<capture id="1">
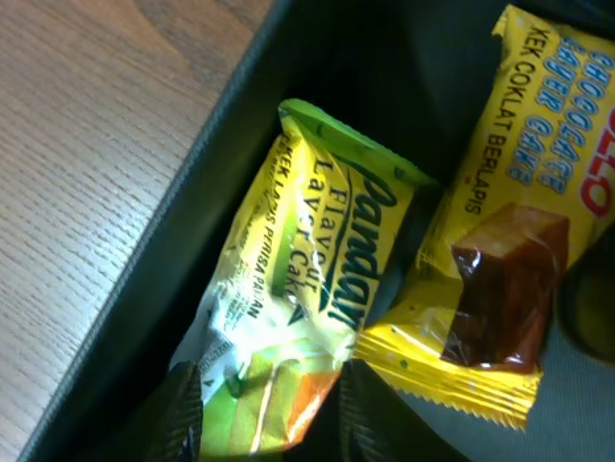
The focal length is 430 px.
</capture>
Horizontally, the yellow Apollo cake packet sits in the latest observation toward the right.
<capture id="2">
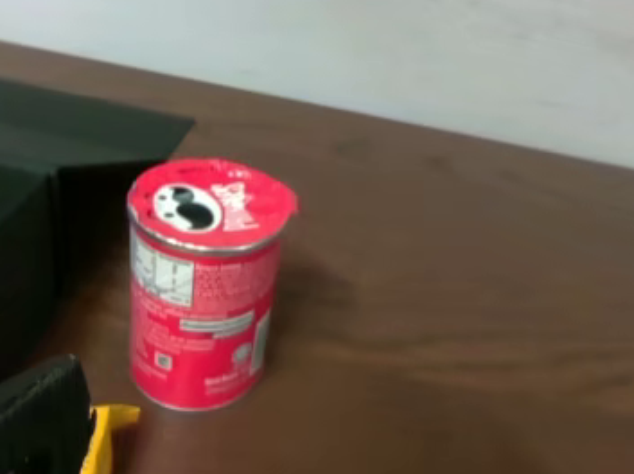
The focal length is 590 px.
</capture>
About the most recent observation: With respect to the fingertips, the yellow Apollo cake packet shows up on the left side of the frame.
